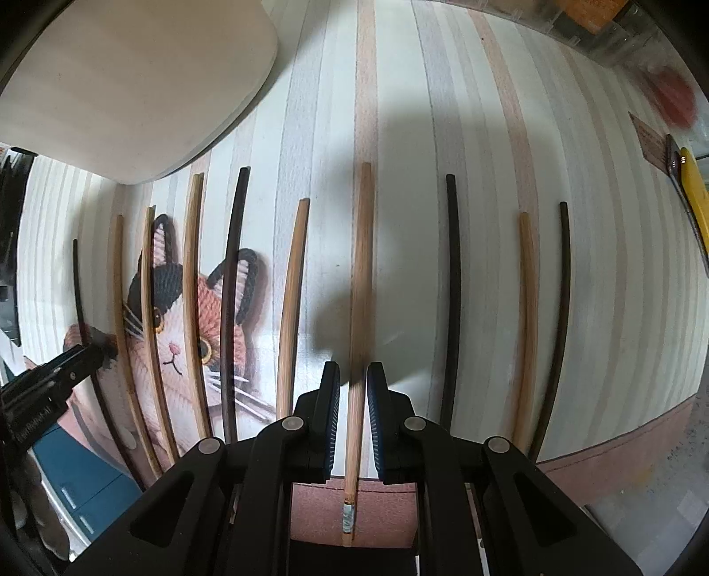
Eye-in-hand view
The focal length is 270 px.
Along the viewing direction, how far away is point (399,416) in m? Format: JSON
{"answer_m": 0.084}

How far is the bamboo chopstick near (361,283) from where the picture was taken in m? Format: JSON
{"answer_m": 0.132}

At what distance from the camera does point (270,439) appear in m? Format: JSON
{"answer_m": 0.067}

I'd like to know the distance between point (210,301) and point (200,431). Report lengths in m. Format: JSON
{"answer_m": 0.093}

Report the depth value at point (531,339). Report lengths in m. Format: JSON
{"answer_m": 0.127}

